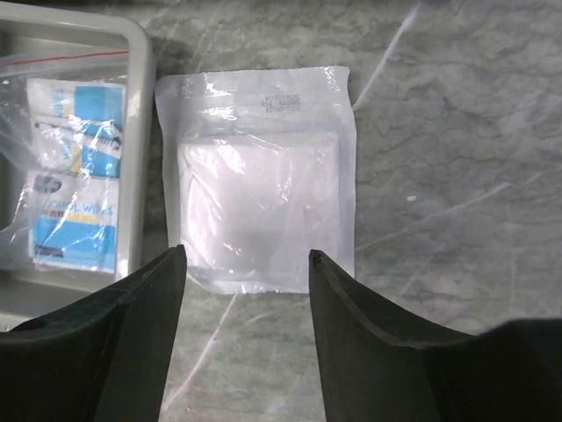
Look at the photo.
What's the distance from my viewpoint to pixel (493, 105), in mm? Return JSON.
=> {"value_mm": 184}
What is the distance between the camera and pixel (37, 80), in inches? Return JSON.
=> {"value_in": 6.9}
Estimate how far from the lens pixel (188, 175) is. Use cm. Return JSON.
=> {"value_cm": 18.0}
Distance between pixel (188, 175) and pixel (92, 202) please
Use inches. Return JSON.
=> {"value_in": 2.0}
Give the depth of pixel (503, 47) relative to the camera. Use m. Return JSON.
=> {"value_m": 0.179}
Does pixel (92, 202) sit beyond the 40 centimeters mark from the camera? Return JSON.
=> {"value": false}
